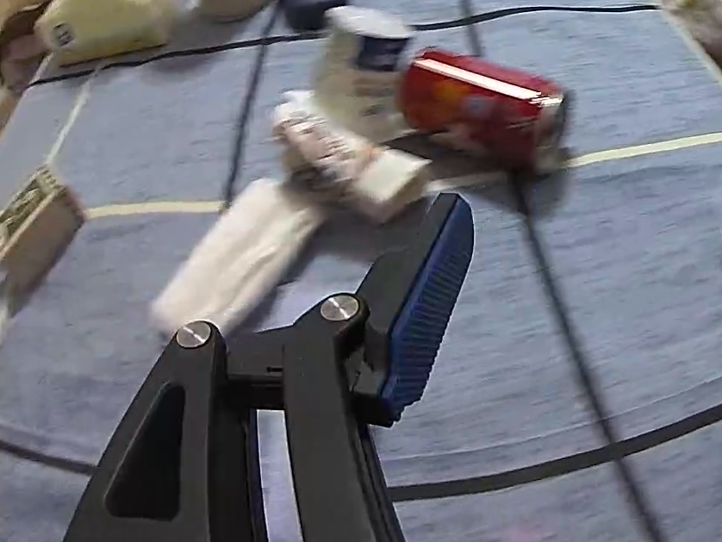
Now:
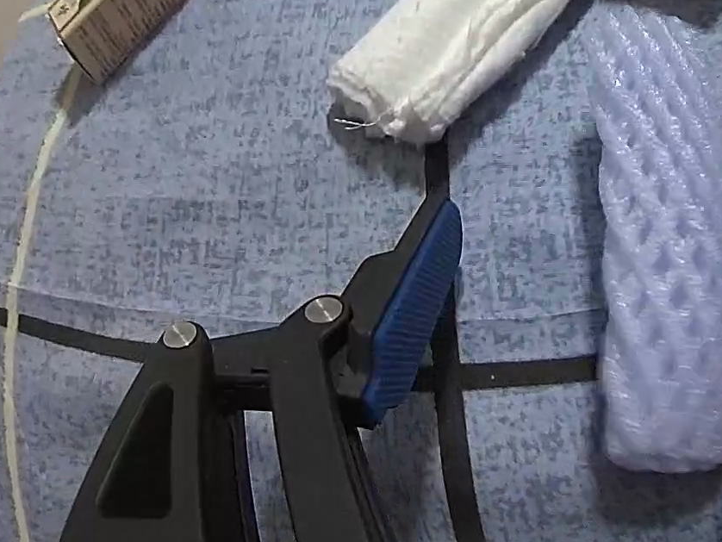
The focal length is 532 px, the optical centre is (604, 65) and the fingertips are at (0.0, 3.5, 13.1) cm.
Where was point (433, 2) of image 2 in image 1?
[203, 265]
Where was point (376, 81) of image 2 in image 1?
[173, 317]
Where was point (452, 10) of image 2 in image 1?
[214, 271]
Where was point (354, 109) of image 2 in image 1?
[166, 332]
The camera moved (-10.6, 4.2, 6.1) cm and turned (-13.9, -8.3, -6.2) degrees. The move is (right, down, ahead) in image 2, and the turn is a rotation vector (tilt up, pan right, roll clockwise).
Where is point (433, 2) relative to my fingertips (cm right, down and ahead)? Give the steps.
Same point in image 1: (203, 265)
Lens distortion: too large to triangulate
Estimated depth ≈ 15.6 cm
Right of the camera ≈ -5.2 cm
Down from the camera ≈ -2.0 cm
Offset = (right, down, depth) − fingertips = (-5.2, -2.0, 15.6) − (0.0, 3.5, 13.1) = (-5.2, -5.5, 2.5) cm
Would the fingertips close on that exact spot? no
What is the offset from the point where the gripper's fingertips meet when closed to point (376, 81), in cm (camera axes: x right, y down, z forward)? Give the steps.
Same point in image 1: (173, 317)
Lens distortion: too large to triangulate
Estimated depth ≈ 13.7 cm
Right of the camera ≈ -6.3 cm
Down from the camera ≈ 0.4 cm
Offset = (right, down, depth) − fingertips = (-6.3, 0.4, 13.7) − (0.0, 3.5, 13.1) = (-6.3, -3.1, 0.6) cm
Would the fingertips close on that exact spot? no
